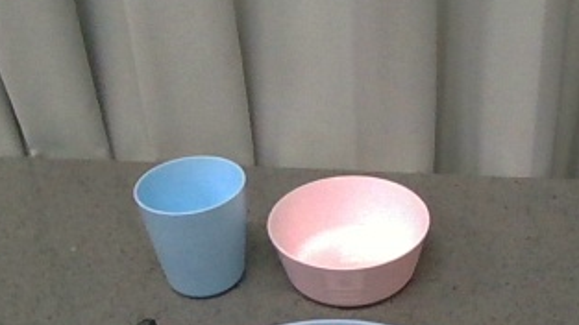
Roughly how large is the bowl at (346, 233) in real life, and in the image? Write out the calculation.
Real size ≈ 11.4 cm
Opposite edges: (272, 240), (422, 240)
Apparent size = 422 − 272 = 150 px
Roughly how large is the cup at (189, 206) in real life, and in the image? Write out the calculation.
Real size ≈ 10.5 cm
Opposite edges: (189, 157), (189, 296)
Apparent size = 296 − 157 = 139 px
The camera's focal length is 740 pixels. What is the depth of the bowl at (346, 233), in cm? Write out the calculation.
Distance = focal length × real size / apparent size = 740 × 11.4 / 150 = 56.2 cm
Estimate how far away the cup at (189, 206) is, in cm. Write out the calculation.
Distance = focal length × real size / apparent size = 740 × 10.5 / 139 = 55.9 cm
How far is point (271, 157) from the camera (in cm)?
72.8
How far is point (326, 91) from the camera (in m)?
0.669
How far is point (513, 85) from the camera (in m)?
0.660
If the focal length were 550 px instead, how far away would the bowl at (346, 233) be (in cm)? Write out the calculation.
Distance = focal length × real size / apparent size = 550 × 11.4 / 150 = 41.8 cm
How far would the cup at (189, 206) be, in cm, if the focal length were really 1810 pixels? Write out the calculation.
Distance = focal length × real size / apparent size = 1810 × 10.5 / 139 = 136.7 cm
